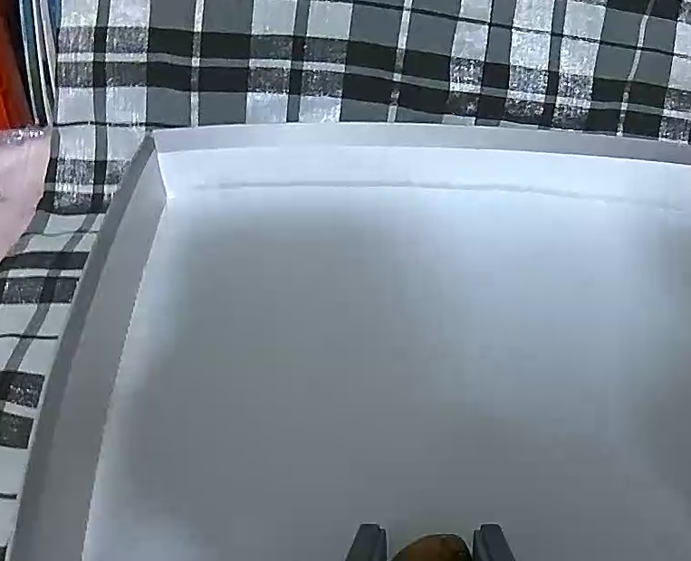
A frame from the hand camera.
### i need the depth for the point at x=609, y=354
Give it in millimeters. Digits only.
222

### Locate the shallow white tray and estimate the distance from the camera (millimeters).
x=119, y=315, 225 mm

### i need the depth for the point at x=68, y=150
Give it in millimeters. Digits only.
289

